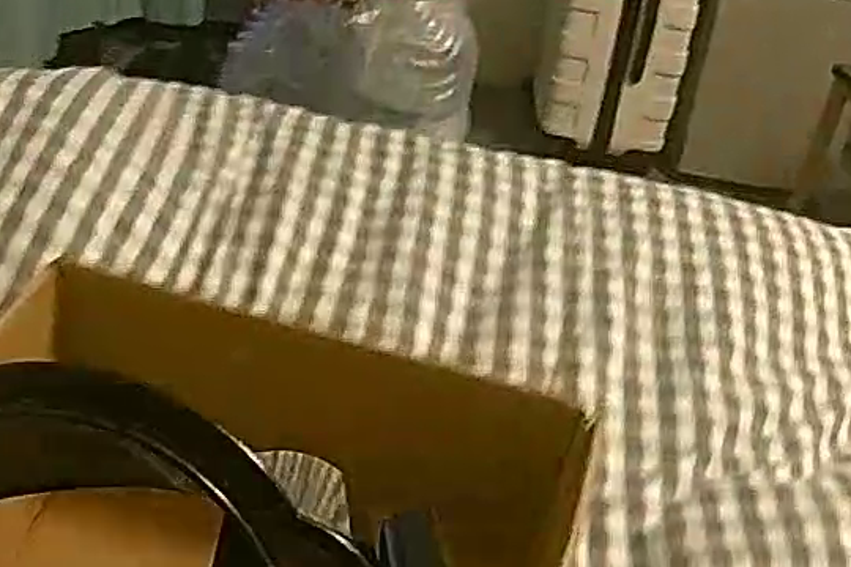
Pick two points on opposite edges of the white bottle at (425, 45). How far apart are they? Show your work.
True size ≈ 24.1 cm
Opposite edges: (350, 35), (477, 52)
Apparent size = √((477 − 350)² + (52 − 35)²) = 128 px
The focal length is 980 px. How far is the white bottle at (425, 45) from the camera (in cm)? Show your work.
Distance from the camera = focal length × true size / apparent size = 980 × 24.1 / 128 = 184.5 cm
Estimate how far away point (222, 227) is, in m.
0.559
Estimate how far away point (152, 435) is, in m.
0.103
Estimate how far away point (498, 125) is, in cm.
216.6
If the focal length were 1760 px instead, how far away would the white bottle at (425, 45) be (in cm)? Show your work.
Distance from the camera = focal length × true size / apparent size = 1760 × 24.1 / 128 = 331.4 cm
